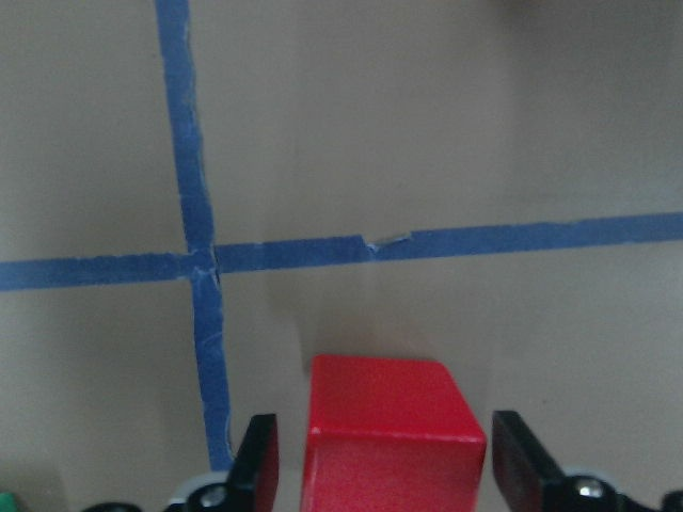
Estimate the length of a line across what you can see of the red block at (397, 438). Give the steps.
Real size ≈ 4.8 cm
Edges: (308, 433), (484, 443)
Size in pixels = sqrt((484 - 308)^2 + (443 - 433)^2) = 176 px
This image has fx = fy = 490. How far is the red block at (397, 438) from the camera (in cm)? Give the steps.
Distance = focal length * real size / size in pixels = 490 * 4.8 / 176 = 13.4 cm
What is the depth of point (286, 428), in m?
0.185
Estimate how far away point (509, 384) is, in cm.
18.5
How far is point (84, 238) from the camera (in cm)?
16.5
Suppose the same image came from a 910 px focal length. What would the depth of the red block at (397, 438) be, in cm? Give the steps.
Distance = focal length * real size / size in pixels = 910 * 4.8 / 176 = 24.8 cm
